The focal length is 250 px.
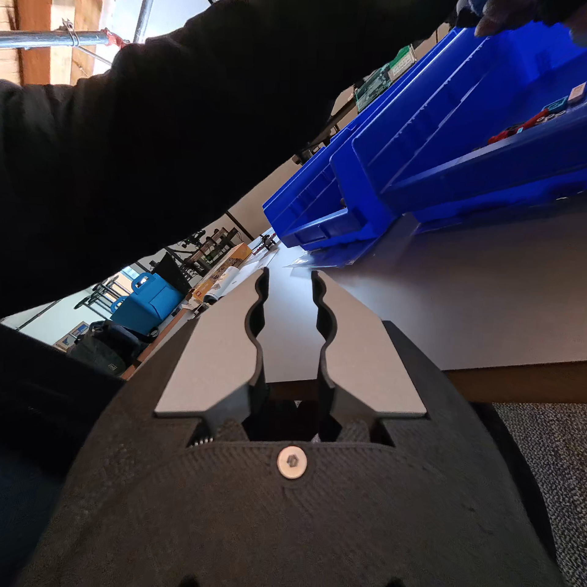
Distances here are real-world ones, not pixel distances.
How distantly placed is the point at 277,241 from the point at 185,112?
543 mm

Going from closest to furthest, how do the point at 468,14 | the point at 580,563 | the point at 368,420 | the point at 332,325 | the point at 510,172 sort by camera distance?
1. the point at 368,420
2. the point at 332,325
3. the point at 510,172
4. the point at 468,14
5. the point at 580,563

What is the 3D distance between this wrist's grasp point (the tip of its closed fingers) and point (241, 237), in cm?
378.1

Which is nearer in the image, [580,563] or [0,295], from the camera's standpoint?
[0,295]

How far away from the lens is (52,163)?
206 millimetres

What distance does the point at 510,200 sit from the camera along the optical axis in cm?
17.3

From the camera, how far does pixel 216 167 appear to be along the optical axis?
231 millimetres

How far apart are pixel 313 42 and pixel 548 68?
308mm

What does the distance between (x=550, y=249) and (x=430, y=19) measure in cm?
19.2

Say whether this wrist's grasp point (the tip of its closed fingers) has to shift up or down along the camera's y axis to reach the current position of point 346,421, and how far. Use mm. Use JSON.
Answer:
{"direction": "down", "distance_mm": 51}

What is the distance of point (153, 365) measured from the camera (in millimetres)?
75

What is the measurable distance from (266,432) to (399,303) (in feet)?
0.552

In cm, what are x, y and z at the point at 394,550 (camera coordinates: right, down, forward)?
(1.7, 4.2, 4.0)

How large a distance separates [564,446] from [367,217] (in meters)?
0.820

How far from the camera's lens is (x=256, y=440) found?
0.231m

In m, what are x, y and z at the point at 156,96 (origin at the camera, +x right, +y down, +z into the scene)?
(-0.107, -0.155, 0.193)

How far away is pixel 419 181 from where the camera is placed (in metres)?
0.193

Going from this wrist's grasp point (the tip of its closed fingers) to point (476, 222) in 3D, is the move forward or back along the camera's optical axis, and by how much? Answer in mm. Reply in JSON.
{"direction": "forward", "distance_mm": 40}

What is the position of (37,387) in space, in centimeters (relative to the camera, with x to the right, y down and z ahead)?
(-19.6, 7.2, 18.9)

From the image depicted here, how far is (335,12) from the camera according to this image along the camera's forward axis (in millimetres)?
180

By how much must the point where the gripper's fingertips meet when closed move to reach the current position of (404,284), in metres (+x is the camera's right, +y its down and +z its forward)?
(0.091, 0.007, 0.047)

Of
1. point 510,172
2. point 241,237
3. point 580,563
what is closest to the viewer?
point 510,172

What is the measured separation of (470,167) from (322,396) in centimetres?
17.8

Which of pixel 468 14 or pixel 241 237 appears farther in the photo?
pixel 241 237

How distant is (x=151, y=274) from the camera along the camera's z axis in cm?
175.0

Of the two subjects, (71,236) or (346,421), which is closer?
(346,421)

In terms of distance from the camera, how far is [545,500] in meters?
0.570
